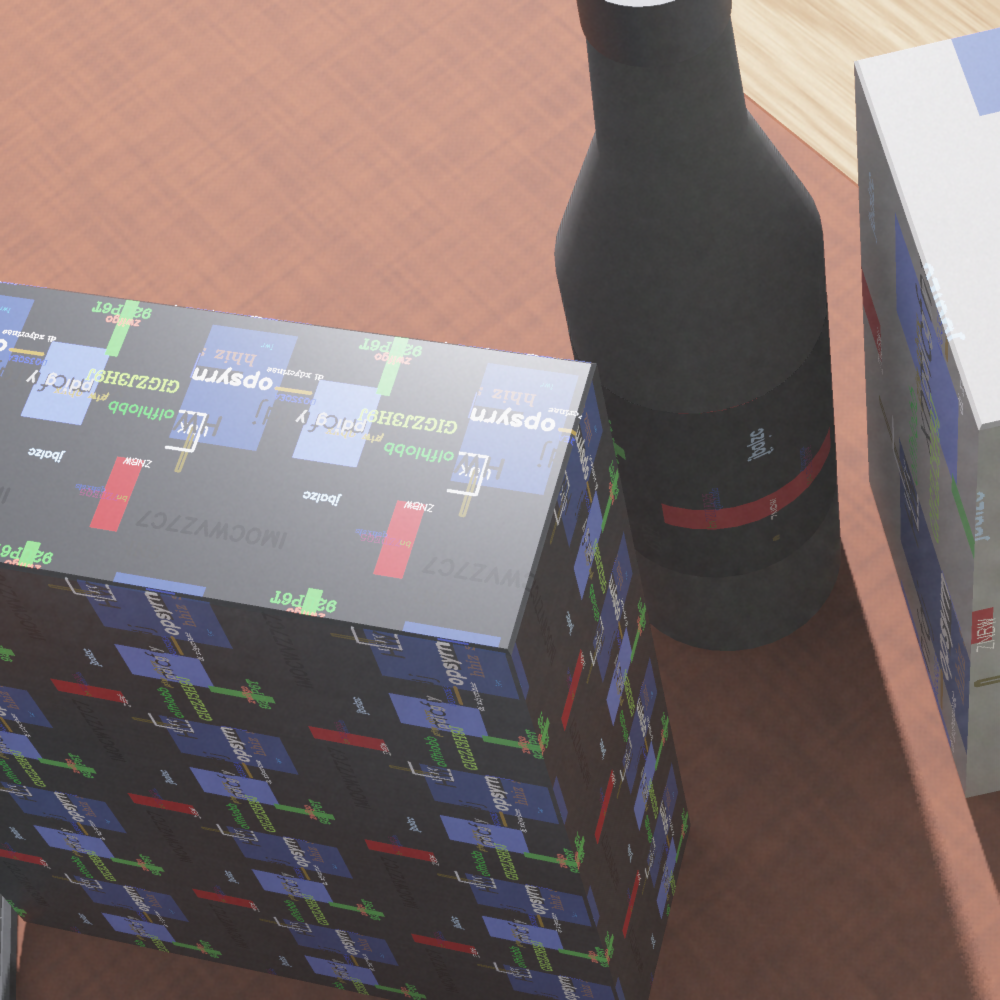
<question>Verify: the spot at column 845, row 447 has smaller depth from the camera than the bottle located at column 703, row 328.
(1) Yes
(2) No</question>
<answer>2</answer>
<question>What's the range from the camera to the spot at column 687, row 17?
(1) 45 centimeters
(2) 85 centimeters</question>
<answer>1</answer>
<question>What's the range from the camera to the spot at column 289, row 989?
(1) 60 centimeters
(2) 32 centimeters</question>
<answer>1</answer>
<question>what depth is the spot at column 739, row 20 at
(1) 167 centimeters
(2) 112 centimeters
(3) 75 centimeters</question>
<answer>1</answer>
